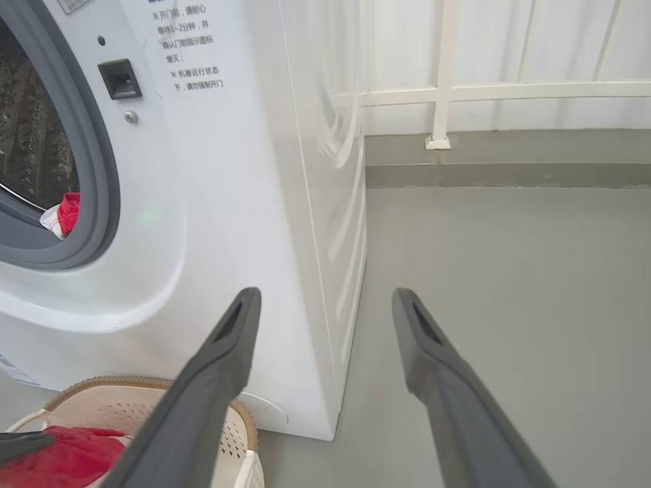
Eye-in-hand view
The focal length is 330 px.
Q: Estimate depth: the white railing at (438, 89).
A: about 1044 millimeters
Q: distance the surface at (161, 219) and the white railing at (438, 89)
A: about 1013 millimeters
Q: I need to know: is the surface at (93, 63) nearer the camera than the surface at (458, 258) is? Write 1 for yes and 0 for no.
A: 1
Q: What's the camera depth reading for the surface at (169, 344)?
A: about 354 millimeters
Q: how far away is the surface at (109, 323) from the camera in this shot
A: about 363 millimeters
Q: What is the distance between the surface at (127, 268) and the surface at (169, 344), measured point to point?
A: about 98 millimeters
